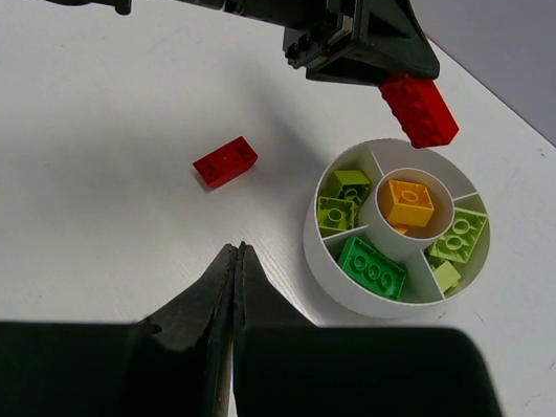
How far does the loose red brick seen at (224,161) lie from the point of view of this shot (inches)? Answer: About 17.1 inches from the camera.
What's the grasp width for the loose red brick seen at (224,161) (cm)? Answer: I'd say 3.6 centimeters.
